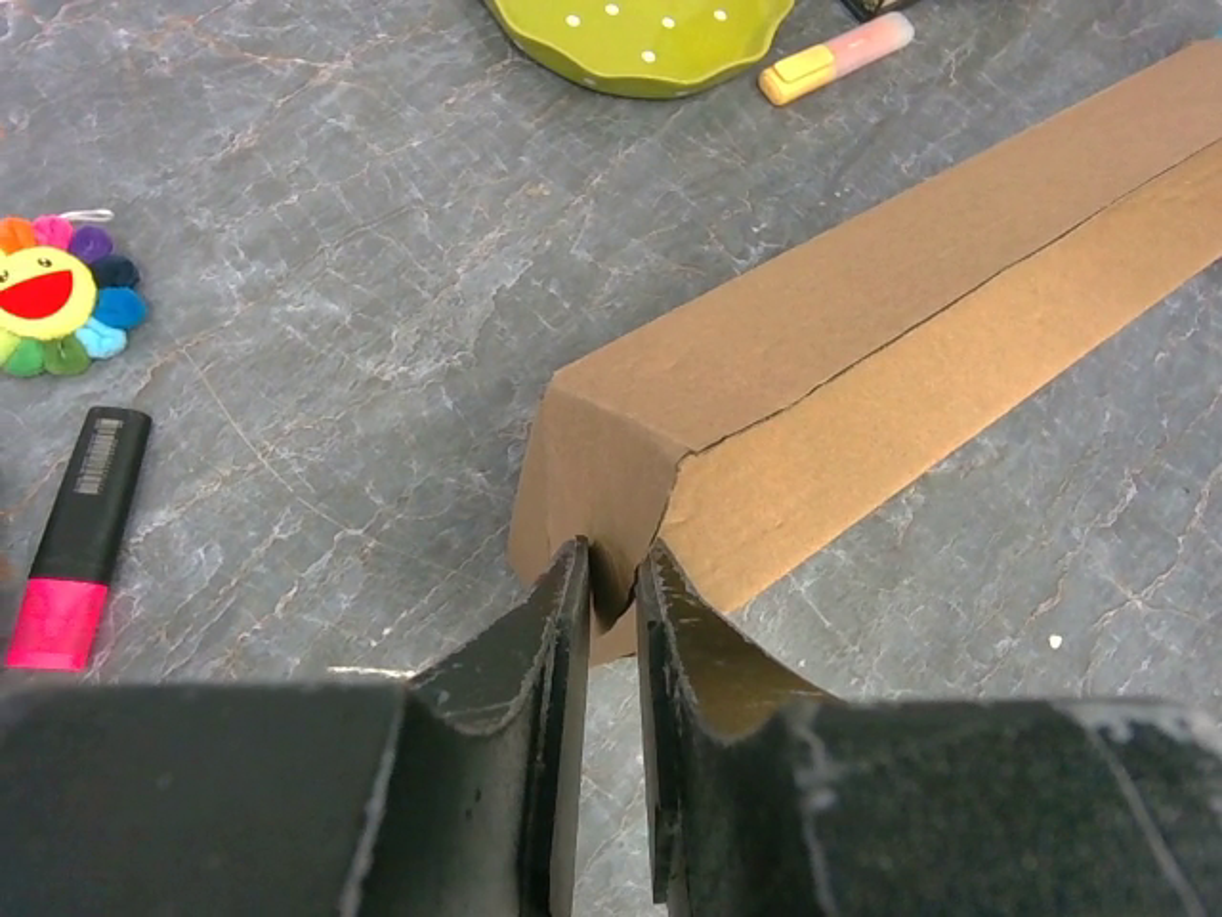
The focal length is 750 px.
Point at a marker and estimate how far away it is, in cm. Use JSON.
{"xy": [83, 535], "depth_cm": 28.9}
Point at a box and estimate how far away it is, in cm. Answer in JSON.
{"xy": [736, 430], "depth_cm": 14.3}
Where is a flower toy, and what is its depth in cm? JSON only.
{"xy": [69, 300], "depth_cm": 31.3}
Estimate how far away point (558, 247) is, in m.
0.385
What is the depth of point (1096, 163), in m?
0.210
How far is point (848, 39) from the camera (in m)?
0.451
